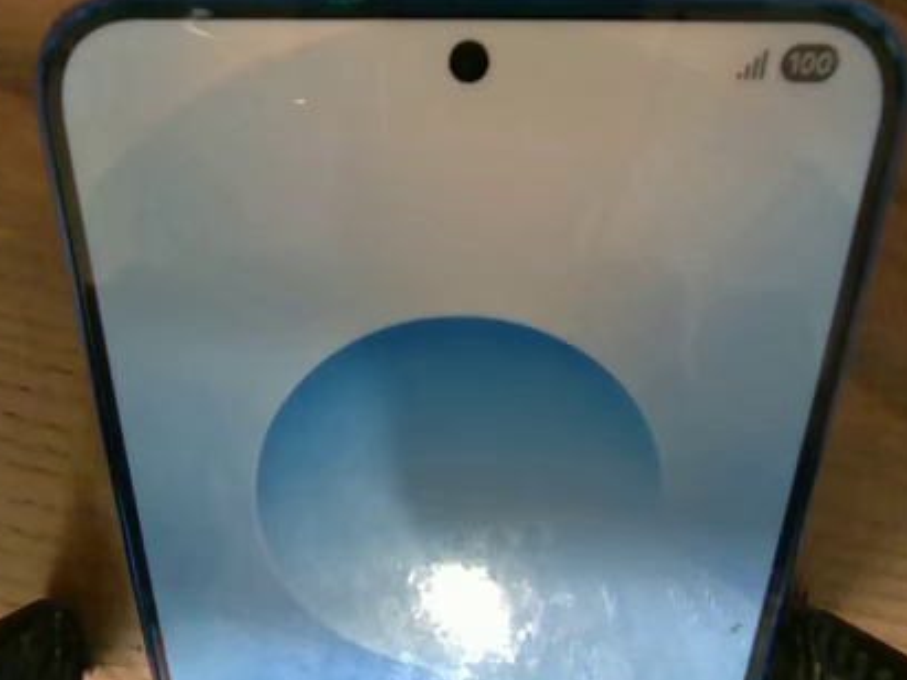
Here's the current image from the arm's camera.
For the TCP to aim directly at the phone near (473,224), the required in-plane correction is 0.5 cm to the right and 5.6 cm up.
As far as I can tell, the phone near (473,224) is 6.7 cm from the camera.
